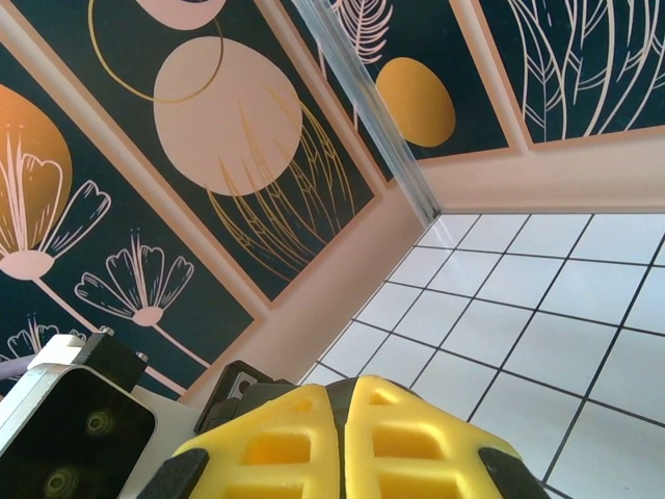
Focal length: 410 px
**The spot at pixel (290,403) nearer to the lens than the spot at pixel (68,221)?**
yes

**How far would I have to move to get from the spot at pixel (96,286) to the spot at pixel (290,403) in a straight line? Answer in cm.**
around 60.6 cm

**Say the depth of the spot at pixel (95,243). Answer in cm.**
around 58.1 cm

**If I'm looking through this camera, how far away is the spot at pixel (96,286)? Answer in cm.**
around 58.5 cm

**In three-dimensional space, how far apart are the spot at pixel (216,416) and the spot at pixel (217,315)? Answer in cm.**
around 54.6 cm

**Work out how far the spot at pixel (340,261) is from the camera's viewpoint. Answer in cm.**
around 81.6 cm

**How far is the spot at pixel (216,416) from me, looking through this camera? Answer in cm.**
around 16.4 cm

